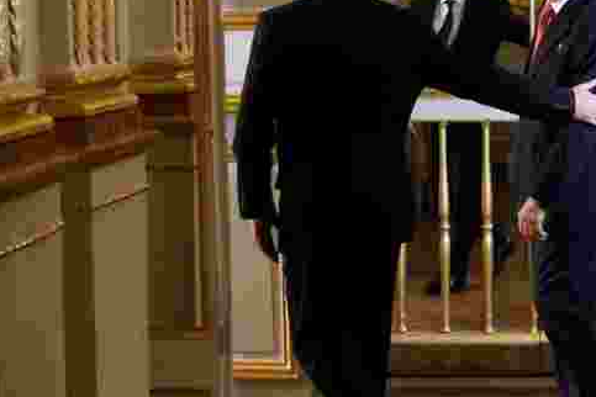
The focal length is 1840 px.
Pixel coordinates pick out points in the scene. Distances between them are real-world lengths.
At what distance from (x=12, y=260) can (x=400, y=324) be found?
3.33m

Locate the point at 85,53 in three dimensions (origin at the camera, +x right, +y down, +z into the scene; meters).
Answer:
(-0.42, -0.28, 3.62)

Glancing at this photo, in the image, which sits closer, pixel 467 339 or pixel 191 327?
pixel 191 327

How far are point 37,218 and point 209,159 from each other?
1.28m

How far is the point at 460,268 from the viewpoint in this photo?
684 cm

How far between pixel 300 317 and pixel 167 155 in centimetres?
51

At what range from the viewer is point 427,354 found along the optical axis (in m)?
6.30

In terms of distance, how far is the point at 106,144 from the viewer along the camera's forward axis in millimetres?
3674

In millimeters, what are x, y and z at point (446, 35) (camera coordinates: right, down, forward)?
(512, -566, 6354)

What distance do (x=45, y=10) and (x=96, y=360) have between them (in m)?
0.71

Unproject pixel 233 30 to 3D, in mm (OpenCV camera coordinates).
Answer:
(-203, -533, 5828)

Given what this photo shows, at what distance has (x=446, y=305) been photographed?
623 cm

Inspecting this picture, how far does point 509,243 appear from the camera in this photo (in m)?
6.67

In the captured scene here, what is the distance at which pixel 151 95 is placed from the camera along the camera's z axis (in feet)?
14.6

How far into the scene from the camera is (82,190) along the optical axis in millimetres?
3645

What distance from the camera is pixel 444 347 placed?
6.28 meters

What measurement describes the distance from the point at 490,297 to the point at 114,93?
108 inches

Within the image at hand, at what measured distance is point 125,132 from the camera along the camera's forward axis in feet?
12.6

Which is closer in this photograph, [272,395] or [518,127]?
[518,127]

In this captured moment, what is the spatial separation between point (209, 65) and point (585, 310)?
1.15 m
